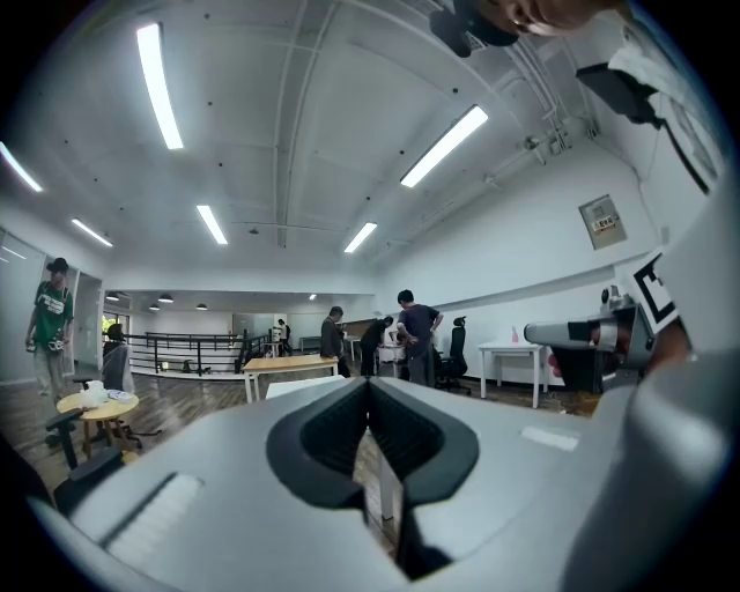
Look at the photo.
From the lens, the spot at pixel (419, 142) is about 165 cm away.
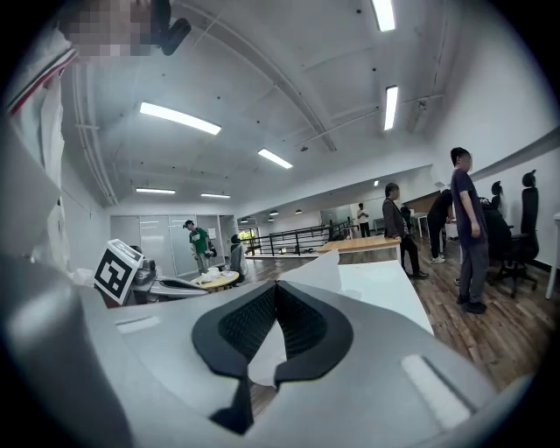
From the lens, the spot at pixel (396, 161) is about 249 cm away.
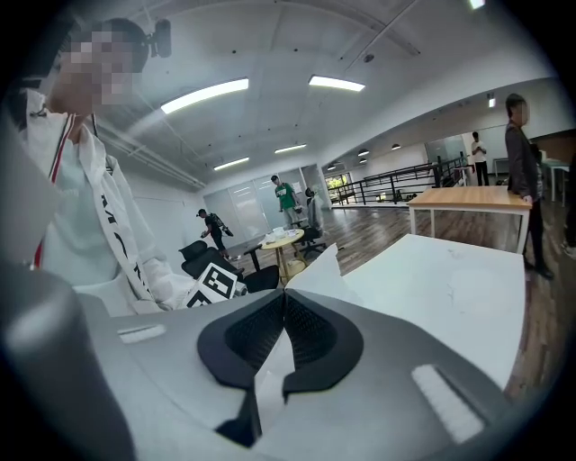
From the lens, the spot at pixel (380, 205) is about 350 cm away.
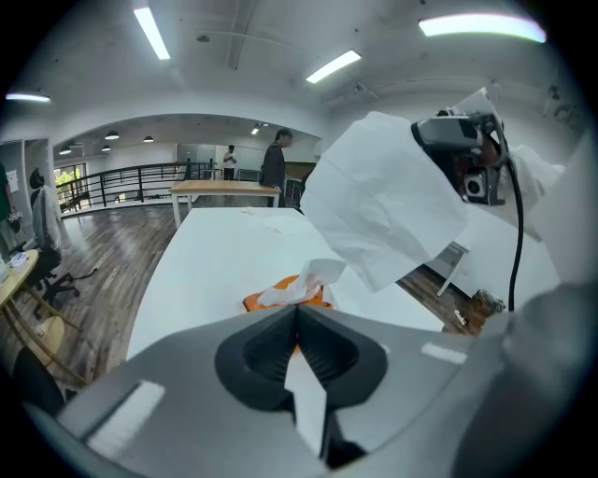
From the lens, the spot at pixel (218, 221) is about 53 cm away.
